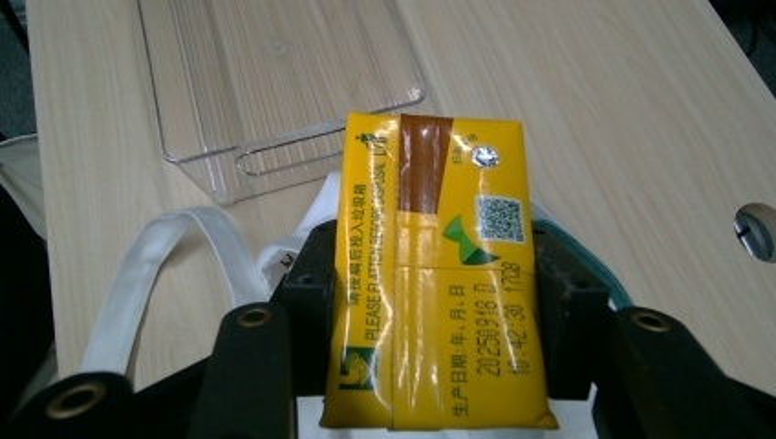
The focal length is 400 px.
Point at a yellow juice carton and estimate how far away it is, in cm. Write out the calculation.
Pixel: (438, 366)
Opposite edges: (338, 270), (534, 276)
Size in pixels = √((534 - 338)² + (276 - 270)²) = 196 px
Actual size ≈ 3.8 cm
Distance = focal length · actual size / size in pixels = 400 · 3.8 / 196 = 7.8 cm
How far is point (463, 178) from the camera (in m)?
0.081
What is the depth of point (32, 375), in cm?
33.0
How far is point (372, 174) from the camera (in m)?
0.082
